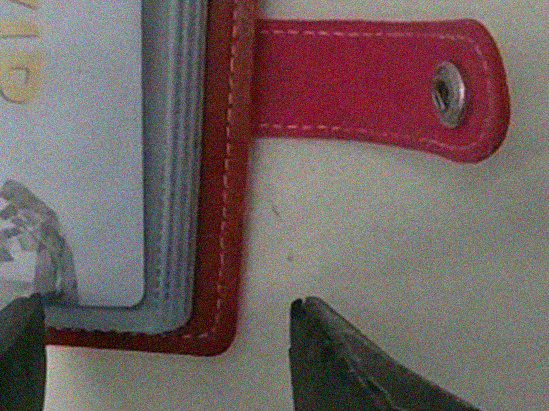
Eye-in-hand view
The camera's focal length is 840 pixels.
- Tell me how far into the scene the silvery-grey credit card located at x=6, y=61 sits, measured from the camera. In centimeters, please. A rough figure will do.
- About 14cm from the camera.
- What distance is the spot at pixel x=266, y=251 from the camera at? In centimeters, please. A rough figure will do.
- I'd say 16cm.
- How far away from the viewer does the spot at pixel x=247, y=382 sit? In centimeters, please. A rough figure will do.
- It's roughly 16cm from the lens.
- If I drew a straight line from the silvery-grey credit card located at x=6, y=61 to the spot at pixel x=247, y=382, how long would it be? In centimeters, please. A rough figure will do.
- Straight line: 8cm.
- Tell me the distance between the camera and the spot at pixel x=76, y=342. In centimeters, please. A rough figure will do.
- It's roughly 16cm from the lens.
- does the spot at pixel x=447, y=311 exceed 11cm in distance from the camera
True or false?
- True
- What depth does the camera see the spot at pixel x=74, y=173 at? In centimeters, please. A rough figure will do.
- Approximately 15cm.
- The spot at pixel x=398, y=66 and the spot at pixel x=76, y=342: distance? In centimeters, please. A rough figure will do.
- Straight line: 8cm.
